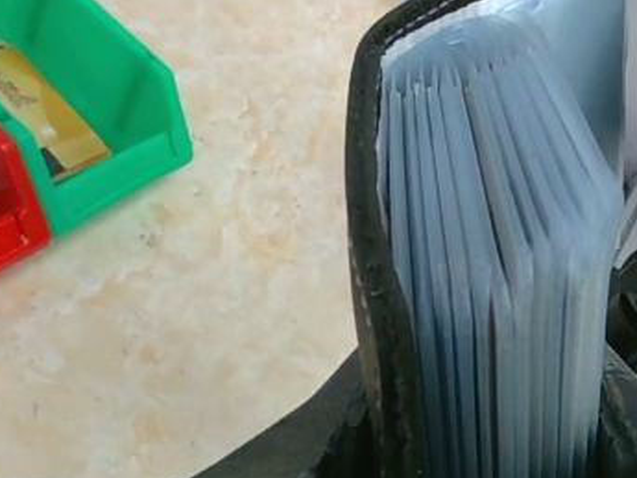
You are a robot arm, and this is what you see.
**Which is closer: the surface at (514, 277), the surface at (50, 451)?**
surface at (514, 277)

**At what distance from the camera does the surface at (17, 83) appear? (Unit: cm)**
60.1

**Who's farther from the camera here, the surface at (24, 213) or the surface at (242, 453)?**
surface at (24, 213)

**What's the camera's distance to the surface at (17, 344)? (Unit: cm)**
50.8

**Checking: how far is the surface at (333, 331) from my camera right now? (Unit: cm)**
59.4

